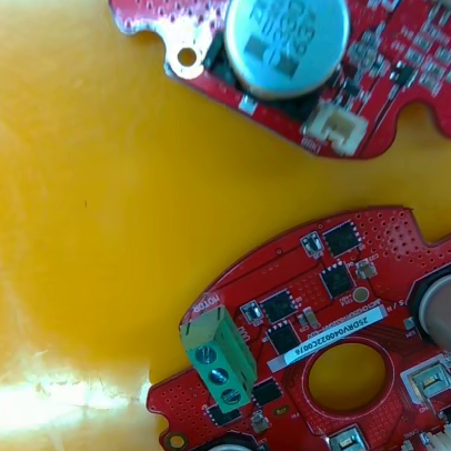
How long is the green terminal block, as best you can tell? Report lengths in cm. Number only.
2.0
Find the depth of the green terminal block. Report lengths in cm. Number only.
8.6
